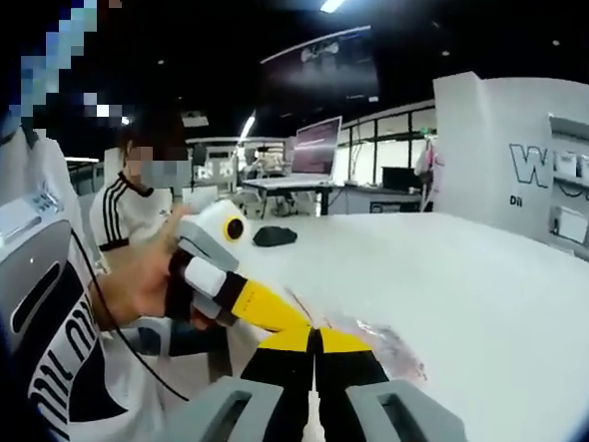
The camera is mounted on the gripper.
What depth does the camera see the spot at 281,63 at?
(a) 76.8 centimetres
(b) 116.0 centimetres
a
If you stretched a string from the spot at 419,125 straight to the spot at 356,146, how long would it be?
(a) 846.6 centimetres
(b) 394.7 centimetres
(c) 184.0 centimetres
c
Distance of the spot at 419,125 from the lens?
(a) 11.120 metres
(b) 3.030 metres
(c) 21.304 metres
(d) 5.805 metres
b
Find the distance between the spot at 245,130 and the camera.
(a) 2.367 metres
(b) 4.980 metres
b
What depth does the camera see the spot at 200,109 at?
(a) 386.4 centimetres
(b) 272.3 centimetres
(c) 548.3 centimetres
a
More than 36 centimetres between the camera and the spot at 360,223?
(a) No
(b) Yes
b
